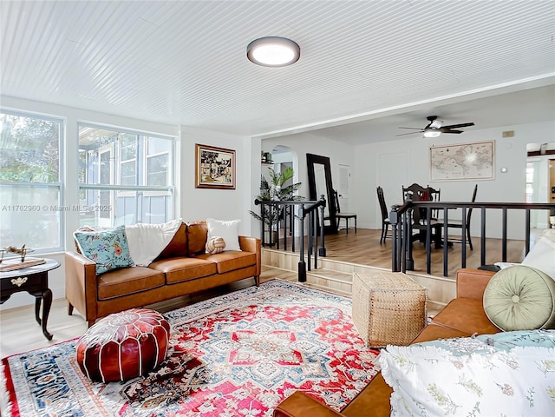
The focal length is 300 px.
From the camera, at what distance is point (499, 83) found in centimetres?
292

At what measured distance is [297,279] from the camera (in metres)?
4.22

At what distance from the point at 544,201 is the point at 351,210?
521cm

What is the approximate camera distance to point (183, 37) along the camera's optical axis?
2072mm

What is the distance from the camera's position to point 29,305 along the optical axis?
3.30m

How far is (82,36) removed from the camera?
2.04 metres

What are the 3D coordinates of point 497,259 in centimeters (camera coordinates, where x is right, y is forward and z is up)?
(323, 435, -75)

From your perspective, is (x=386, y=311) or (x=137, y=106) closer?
(x=386, y=311)

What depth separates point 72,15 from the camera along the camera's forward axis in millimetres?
1817

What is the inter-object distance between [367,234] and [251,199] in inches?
126

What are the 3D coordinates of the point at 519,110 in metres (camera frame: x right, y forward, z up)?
(4.16, 5.09, 1.68)

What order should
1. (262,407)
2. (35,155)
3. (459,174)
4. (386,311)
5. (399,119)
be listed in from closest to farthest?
(262,407), (386,311), (35,155), (399,119), (459,174)

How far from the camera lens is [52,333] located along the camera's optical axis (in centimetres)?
256

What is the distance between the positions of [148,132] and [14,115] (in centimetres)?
150

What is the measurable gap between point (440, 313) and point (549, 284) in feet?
1.93

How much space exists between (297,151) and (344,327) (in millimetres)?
4549

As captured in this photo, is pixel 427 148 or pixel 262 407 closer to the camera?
pixel 262 407

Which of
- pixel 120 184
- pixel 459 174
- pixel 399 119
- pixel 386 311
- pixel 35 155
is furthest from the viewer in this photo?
pixel 459 174

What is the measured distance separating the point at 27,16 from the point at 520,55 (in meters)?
3.53

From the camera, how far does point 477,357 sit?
677 mm

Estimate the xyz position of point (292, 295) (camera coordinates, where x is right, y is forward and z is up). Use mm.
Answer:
(180, 3508, -1034)

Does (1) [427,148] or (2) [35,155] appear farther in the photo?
(1) [427,148]

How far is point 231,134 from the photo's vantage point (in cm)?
528
